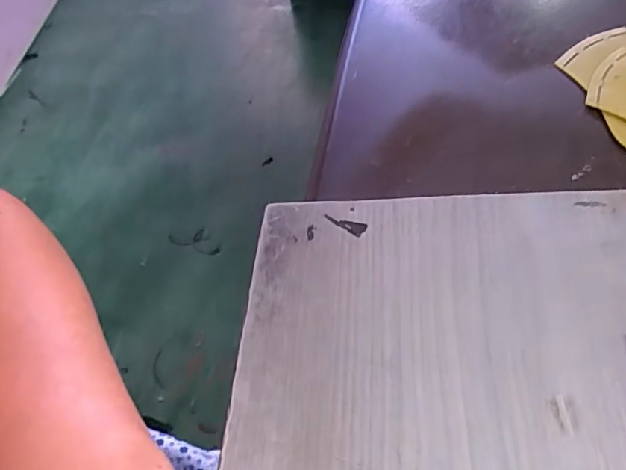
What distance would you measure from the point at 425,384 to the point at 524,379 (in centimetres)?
4.6

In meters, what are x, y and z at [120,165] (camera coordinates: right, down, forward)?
(-0.615, -0.231, 1.716)

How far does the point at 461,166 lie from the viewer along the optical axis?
0.317 m

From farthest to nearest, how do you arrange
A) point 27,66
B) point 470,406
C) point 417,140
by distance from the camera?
1. point 27,66
2. point 417,140
3. point 470,406

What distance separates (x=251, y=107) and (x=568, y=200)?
1502 mm

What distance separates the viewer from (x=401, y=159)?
32.6cm

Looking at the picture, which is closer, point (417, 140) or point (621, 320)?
point (621, 320)

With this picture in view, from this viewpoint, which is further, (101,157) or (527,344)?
(101,157)

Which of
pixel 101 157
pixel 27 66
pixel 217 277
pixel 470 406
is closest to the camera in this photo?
pixel 470 406

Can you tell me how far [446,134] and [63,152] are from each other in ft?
6.207

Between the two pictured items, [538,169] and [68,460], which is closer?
[68,460]

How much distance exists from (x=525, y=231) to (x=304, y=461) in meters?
0.163

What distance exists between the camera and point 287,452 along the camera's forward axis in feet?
0.779

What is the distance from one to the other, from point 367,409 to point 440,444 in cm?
3.4

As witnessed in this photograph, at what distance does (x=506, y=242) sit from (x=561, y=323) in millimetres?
51

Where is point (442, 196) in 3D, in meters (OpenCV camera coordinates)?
(0.078, -0.024, 0.303)

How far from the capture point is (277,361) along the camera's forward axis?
26.0 cm

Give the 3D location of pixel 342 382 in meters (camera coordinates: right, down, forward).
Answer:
(0.015, 0.066, 0.246)

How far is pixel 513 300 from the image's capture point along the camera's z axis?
0.848ft

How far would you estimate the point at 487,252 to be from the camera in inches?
10.90

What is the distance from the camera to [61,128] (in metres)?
2.004

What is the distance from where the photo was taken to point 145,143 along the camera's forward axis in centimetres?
170.8

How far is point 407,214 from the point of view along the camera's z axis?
0.978 feet
